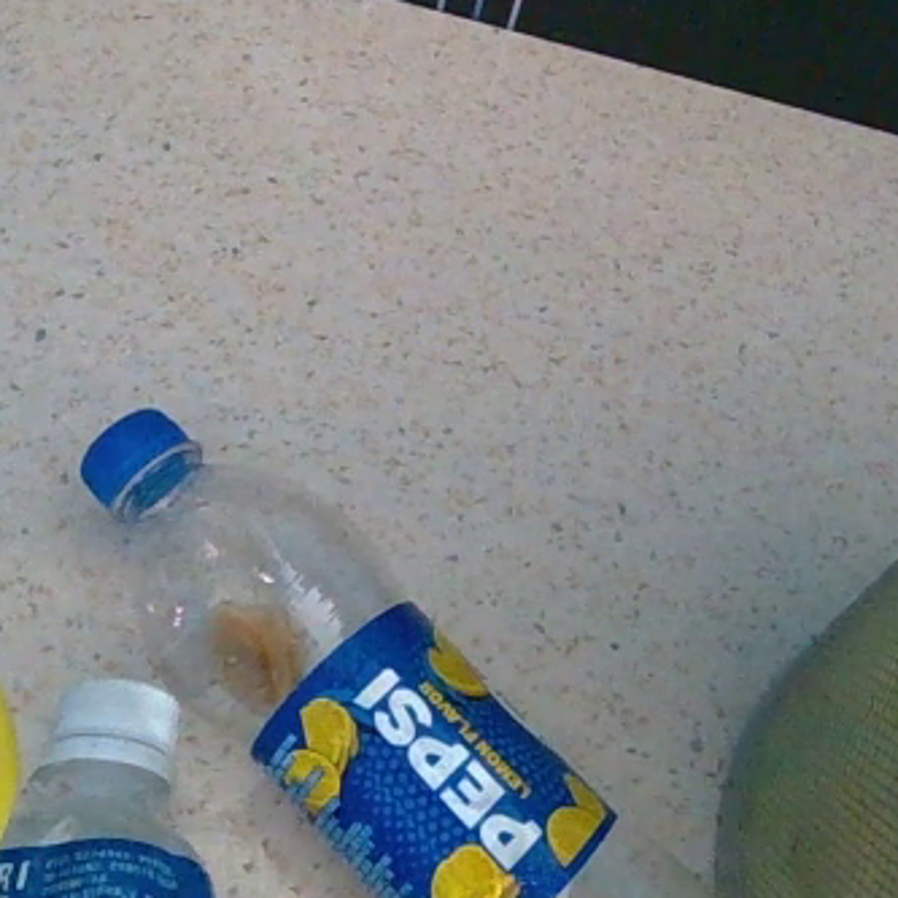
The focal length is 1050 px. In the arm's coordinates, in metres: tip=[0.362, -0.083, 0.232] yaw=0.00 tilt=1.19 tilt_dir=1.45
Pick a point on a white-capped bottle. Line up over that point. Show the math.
White-capped bottle: pixel (95, 872)
Spot straight below the gripper: below the image
Error right in the image ≈ -0.047 m
Error up in the image ≈ 0.020 m
Image right, in the arm's axes = (cos(yaw), sin(yaw)) = (cos(0.00), sin(0.00)) = (1.000, 0.000)
Image up, in the arm's axes = (-sin(yaw), cos(yaw)) = (0.000, 1.000)
Move = error right · image right + error up · image up = -0.047 · (1.000, 0.000) + 0.020 · (0.000, 1.000) = (-0.047, 0.020) m
Target = tip + move = (0.362, -0.083) + (-0.047, 0.020) = (0.315, -0.063) m
Distance to move = √((-0.047)² + 0.020²) = 0.051 m
Already lined up (within 0.02 m)? 0.051 ≥ 0.02, so no
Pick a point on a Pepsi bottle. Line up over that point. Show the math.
Pepsi bottle: pixel (435, 764)
Spot straight below the gripper: below the image
Error right in the image ≈ 0.024 m
Error up in the image ≈ 0.050 m
Image right, in the arm's axes = (cos(yaw), sin(yaw)) = (cos(0.00), sin(0.00)) = (1.000, 0.000)
Image up, in the arm's axes = (-sin(yaw), cos(yaw)) = (0.000, 1.000)
Move = error right · image right + error up · image up = 0.024 · (1.000, 0.000) + 0.050 · (0.000, 1.000) = (0.024, 0.050) m
Target = tip + move = (0.362, -0.083) + (0.024, 0.050) = (0.386, -0.033) m
Distance to move = √(0.024² + 0.050²) = 0.055 m
Already lined up (within 0.02 m)? 0.055 ≥ 0.02, so no
